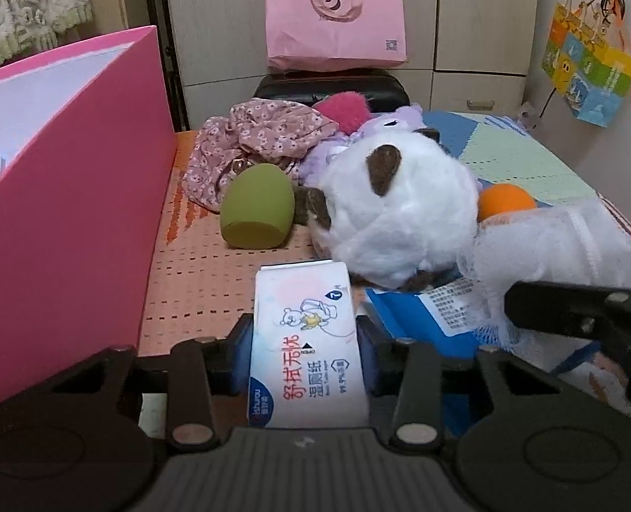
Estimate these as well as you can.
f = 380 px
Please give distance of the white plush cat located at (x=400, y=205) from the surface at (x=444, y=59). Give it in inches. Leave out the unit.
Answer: 39.7
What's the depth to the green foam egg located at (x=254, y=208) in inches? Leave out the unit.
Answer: 7.6
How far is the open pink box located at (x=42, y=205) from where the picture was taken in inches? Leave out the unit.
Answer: 3.6
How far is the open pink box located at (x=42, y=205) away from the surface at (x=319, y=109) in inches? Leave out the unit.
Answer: 8.6
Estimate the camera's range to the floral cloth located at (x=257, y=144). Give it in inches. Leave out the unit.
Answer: 9.2
